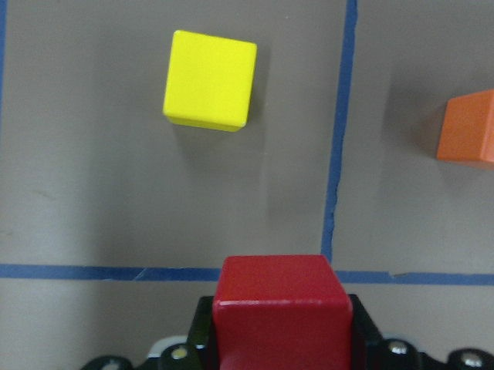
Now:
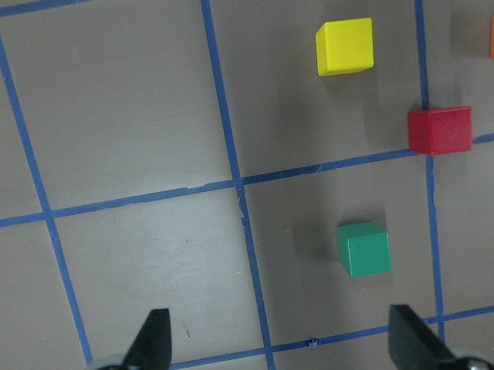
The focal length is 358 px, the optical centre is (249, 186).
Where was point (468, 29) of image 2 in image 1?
[412, 111]
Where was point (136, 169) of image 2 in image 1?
out of view
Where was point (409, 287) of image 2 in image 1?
out of view
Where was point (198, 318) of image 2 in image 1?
out of view
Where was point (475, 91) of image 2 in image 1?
[407, 203]
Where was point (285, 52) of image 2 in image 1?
[122, 70]
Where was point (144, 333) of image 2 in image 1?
on the gripper
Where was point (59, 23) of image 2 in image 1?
out of view
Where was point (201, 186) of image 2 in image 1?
out of view
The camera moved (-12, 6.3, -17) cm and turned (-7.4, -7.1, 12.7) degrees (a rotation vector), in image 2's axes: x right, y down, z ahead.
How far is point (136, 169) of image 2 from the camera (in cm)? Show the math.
In image 1: out of view, so can't triangulate
Depth ≈ 43.7 cm
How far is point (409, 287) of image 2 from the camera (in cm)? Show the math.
In image 1: out of view, so can't triangulate
Depth ≈ 48.2 cm
